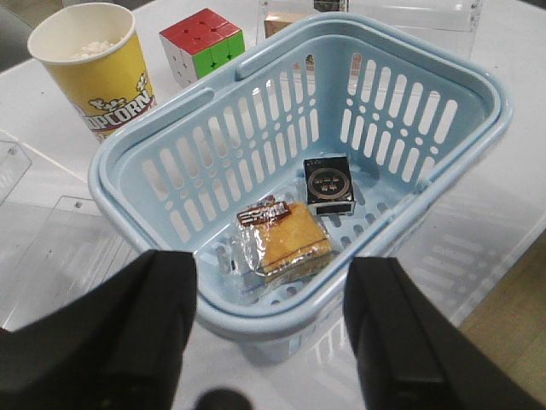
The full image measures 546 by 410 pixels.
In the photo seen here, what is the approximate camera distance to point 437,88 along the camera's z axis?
38.8 centimetres

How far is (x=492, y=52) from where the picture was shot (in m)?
0.665

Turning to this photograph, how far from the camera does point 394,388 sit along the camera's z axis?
72 mm

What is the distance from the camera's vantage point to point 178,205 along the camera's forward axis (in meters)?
0.431

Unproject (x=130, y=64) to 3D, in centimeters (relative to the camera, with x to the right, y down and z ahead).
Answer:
(-16.3, -13.9, 48.1)

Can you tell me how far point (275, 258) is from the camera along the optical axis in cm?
41.3

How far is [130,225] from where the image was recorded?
29.3 cm

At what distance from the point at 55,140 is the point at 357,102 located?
0.448 meters

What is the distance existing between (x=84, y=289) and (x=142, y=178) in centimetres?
18.2

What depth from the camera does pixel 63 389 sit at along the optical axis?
0.217 ft

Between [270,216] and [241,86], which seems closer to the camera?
[241,86]

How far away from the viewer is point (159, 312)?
8.9cm

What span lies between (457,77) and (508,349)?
38.94 inches

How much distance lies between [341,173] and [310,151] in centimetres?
6.4

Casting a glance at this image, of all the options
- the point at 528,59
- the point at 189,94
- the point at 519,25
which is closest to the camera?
the point at 189,94

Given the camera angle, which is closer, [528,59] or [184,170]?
[184,170]

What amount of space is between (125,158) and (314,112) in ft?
0.829

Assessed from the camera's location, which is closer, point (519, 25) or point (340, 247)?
point (340, 247)

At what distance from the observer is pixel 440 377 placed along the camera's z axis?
0.071 m

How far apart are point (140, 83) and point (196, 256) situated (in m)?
0.219

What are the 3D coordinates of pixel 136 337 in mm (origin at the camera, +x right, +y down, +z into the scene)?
(-26, 29, 81)

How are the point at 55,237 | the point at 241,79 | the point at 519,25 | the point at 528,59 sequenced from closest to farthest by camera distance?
the point at 241,79
the point at 55,237
the point at 528,59
the point at 519,25

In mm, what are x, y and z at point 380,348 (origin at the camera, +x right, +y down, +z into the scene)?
(20, 31, 80)
